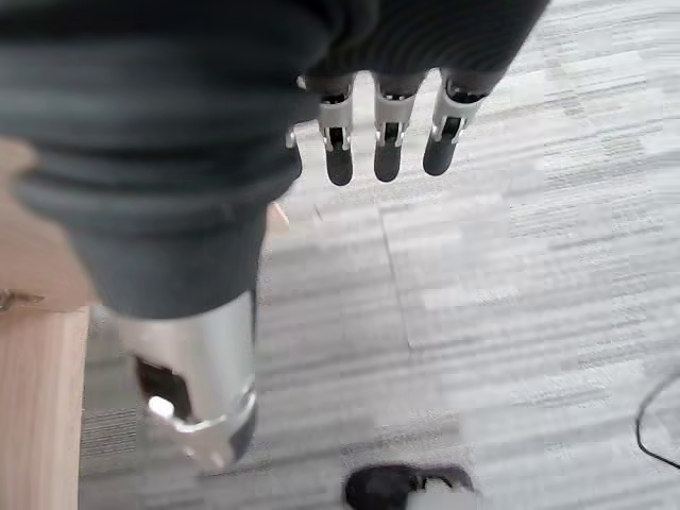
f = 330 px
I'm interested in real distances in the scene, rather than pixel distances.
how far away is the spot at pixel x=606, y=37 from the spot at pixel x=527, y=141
Just about 12.3 in.

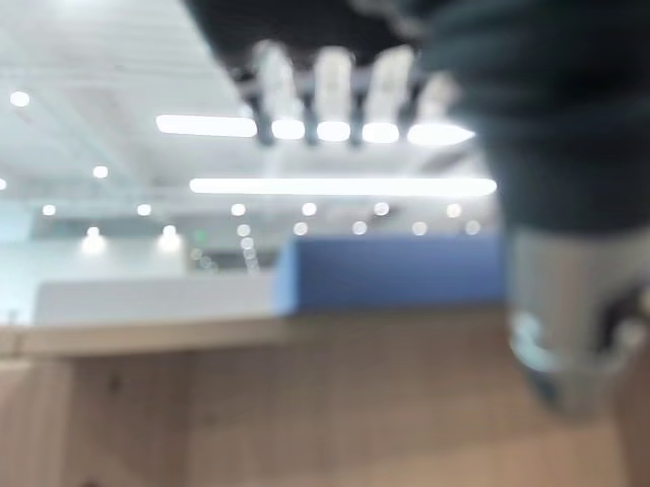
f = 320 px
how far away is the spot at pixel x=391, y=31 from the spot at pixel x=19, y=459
Just about 8.5 in.

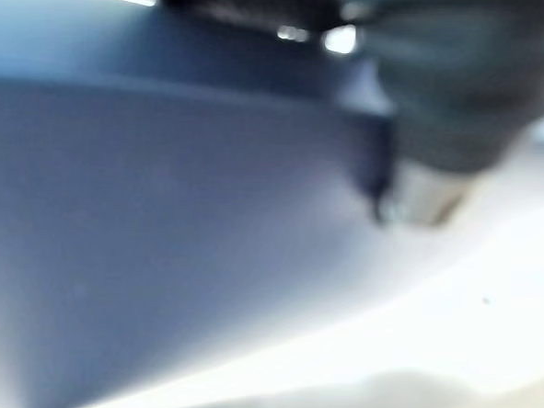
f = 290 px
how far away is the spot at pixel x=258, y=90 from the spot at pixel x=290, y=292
Just about 3.8 in.

